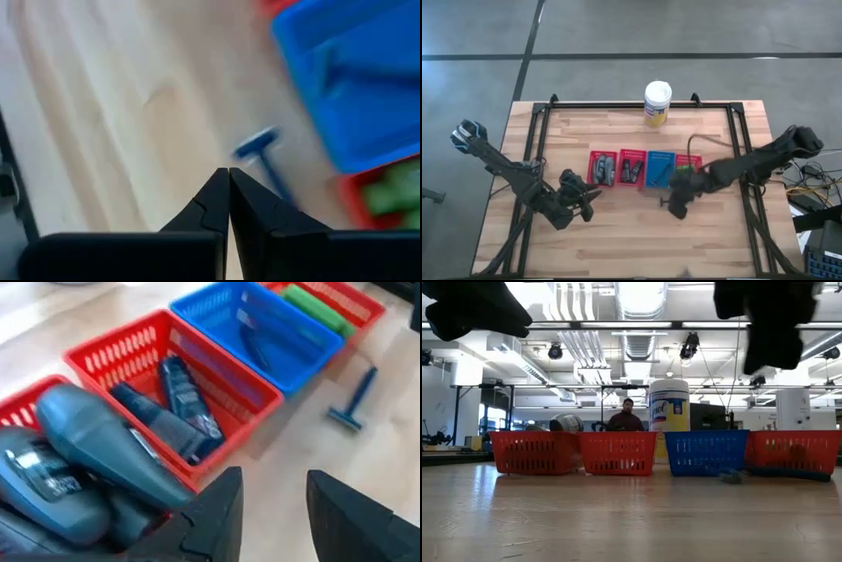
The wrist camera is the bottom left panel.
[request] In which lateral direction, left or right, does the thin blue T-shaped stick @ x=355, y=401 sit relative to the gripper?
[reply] right
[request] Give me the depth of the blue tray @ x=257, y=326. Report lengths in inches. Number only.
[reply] 16.6
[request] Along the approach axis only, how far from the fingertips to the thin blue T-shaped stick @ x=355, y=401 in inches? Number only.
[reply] 12.0
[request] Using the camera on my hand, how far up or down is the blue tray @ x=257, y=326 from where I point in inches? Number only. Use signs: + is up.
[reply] +0.7
